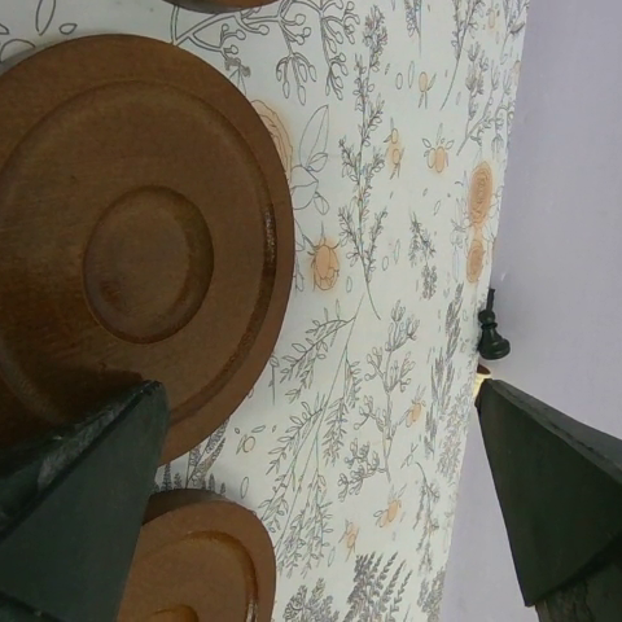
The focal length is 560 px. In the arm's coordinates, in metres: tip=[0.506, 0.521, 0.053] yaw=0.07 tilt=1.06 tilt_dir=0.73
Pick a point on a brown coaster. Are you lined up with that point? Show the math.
Brown coaster: pixel (92, 230)
Spot straight below the gripper: (224, 358)
Error right in the picture ≈ -0.036 m
Error up in the picture ≈ 0.043 m
Picture right, in the arm's axes = (cos(yaw), sin(yaw)) = (cos(0.07), sin(0.07)) = (0.998, 0.070)
Picture up, in the arm's axes = (-sin(yaw), cos(yaw)) = (-0.070, 0.998)
Move = error right · picture right + error up · picture up = -0.036 · (0.998, 0.070) + 0.043 · (-0.070, 0.998) = (-0.039, 0.040) m
New position = tip + move = (0.506, 0.521) + (-0.039, 0.040) = (0.467, 0.561) m
Distance to move = √((-0.039)² + 0.040²) = 0.056 m
Lined up (within 0.02 m)? 0.056 ≥ 0.02, so no
